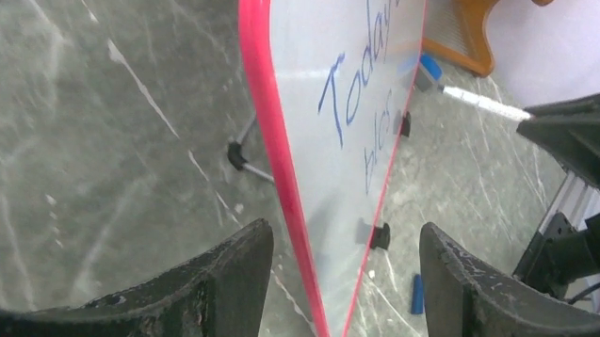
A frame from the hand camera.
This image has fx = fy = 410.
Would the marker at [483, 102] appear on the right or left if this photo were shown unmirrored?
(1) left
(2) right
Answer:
(2) right
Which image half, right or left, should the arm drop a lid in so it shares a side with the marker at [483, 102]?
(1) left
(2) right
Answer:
(2) right
